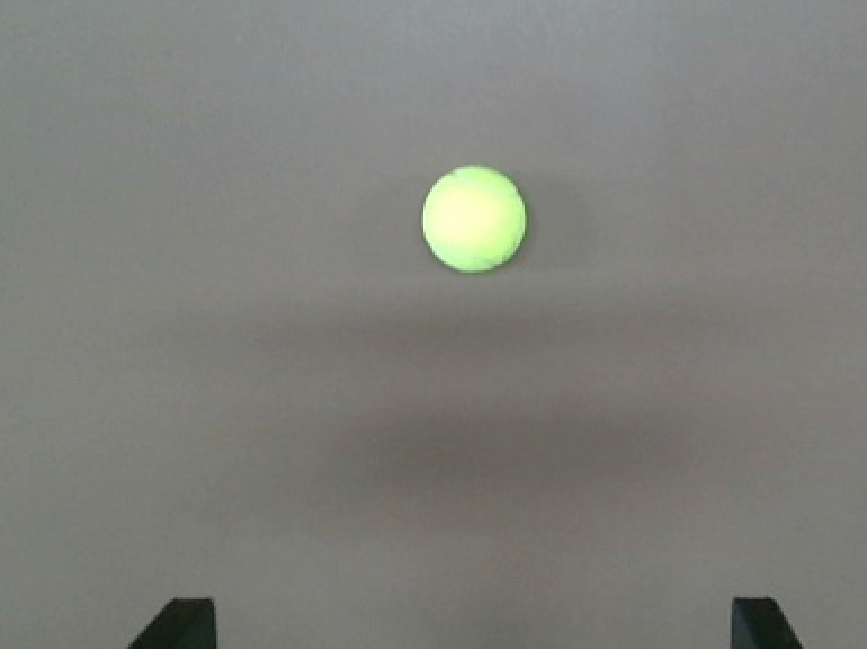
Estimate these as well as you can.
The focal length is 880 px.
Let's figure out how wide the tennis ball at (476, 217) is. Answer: about 0.06 meters
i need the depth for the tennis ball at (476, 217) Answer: about 0.54 meters
